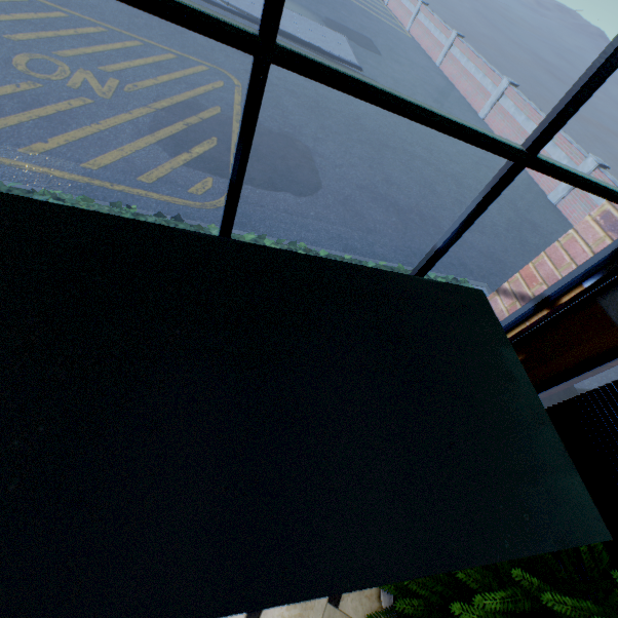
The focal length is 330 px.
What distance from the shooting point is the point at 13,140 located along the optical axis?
4.23 metres

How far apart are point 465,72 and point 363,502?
2072 centimetres

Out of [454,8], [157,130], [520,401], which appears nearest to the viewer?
[520,401]

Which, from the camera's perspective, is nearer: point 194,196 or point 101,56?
point 194,196

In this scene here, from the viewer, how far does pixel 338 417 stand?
83 centimetres

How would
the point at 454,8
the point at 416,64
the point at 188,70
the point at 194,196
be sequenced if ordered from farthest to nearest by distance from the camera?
1. the point at 454,8
2. the point at 416,64
3. the point at 188,70
4. the point at 194,196

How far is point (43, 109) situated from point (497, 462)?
6610 mm

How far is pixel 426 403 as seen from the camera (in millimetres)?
956

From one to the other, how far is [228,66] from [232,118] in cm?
251

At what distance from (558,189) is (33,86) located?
1368cm

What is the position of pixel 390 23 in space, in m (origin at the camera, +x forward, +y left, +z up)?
(20.90, -5.15, 17.97)

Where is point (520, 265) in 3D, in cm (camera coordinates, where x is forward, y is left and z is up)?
(732, -478, 98)

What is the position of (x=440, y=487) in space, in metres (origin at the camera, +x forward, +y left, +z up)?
(0.82, -0.33, -0.45)

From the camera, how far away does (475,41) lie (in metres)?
38.0

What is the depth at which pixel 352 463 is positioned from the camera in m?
0.77

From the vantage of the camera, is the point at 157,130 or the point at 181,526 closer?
the point at 181,526

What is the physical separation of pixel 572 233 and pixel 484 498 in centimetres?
212

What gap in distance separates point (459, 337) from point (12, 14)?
29.7 ft

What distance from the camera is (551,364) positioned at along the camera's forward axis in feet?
7.40

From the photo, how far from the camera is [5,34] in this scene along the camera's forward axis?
5499 mm

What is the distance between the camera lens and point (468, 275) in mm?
6243

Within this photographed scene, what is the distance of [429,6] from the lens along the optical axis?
39.4 meters

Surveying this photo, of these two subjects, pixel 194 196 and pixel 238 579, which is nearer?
pixel 238 579
